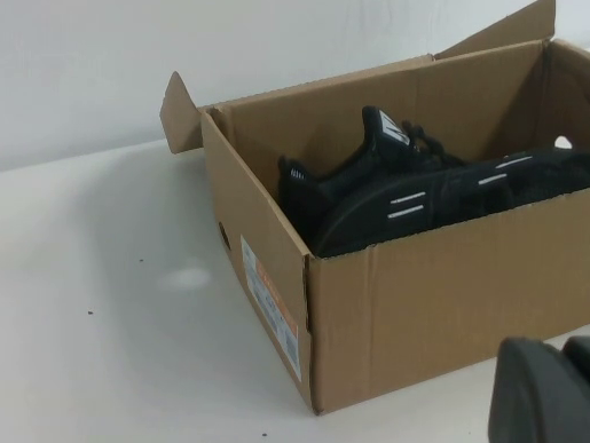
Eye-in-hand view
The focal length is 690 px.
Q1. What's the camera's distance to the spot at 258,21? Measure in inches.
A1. 30.2 in

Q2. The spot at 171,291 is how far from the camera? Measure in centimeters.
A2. 55.5 cm

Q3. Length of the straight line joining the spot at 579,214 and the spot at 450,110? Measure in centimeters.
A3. 21.7 cm

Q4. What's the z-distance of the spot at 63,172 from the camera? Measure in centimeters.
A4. 73.4 cm

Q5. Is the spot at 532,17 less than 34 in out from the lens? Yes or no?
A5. yes

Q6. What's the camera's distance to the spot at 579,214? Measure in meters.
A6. 0.422 m

